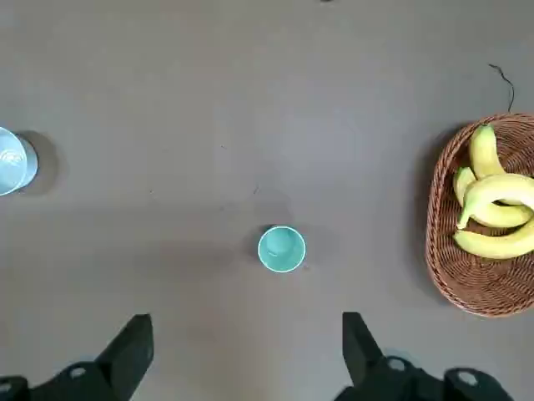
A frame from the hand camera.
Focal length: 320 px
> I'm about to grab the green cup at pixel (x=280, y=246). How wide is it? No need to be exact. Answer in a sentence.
It measures about 8 cm.
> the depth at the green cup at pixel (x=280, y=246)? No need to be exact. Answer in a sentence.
It's about 60 cm away.
